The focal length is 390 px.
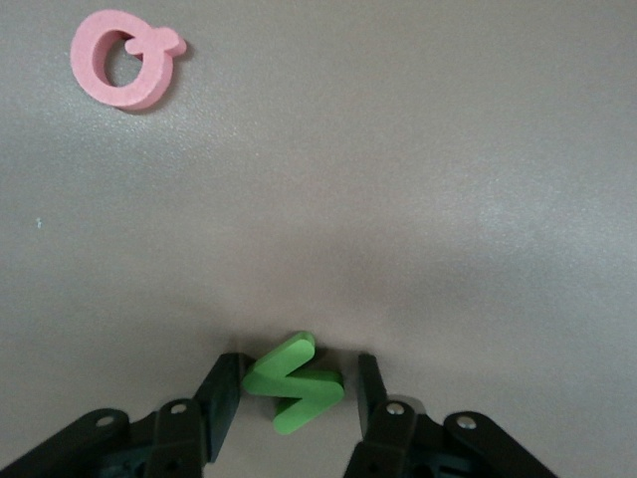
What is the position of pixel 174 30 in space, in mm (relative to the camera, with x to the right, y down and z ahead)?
(-54, -78, 139)

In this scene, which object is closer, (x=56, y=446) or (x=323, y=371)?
(x=56, y=446)

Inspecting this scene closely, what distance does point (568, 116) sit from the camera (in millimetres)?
144

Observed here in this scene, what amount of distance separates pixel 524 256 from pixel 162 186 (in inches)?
5.61

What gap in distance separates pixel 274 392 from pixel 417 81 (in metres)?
0.13

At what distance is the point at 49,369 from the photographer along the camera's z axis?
155 mm

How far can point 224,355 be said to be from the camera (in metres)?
0.15

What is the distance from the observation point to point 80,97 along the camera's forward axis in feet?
0.47

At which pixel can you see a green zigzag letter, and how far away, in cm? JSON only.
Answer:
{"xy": [294, 383], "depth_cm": 14.8}

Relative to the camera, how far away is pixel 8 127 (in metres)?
0.14

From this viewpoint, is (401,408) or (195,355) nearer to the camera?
(401,408)

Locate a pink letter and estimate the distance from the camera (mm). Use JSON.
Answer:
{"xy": [122, 58], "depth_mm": 139}

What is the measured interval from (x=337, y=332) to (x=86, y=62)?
0.439 ft

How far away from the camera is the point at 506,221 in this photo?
149 millimetres

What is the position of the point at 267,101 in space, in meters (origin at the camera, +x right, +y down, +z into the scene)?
(-0.020, -0.053, 0.143)

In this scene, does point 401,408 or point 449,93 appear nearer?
point 401,408

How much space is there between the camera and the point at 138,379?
0.16 m

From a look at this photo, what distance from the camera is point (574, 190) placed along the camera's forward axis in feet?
0.48

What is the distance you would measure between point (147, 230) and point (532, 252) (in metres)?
0.15
